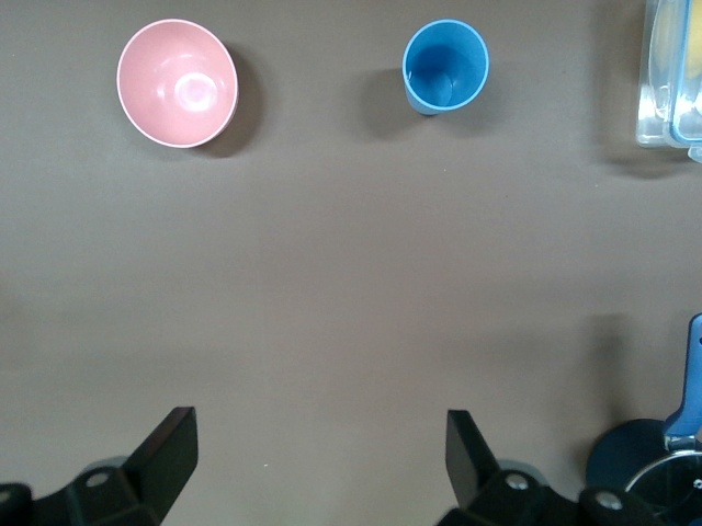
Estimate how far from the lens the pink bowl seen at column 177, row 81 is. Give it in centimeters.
51.1 centimeters.

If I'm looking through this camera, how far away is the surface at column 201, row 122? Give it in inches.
20.4 inches.

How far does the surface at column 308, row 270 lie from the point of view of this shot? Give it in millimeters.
555 millimeters.

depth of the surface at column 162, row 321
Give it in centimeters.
57.3 centimeters.

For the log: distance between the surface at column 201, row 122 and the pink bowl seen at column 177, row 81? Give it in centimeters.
5.5 centimeters.

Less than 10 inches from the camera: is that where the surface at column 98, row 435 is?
No.

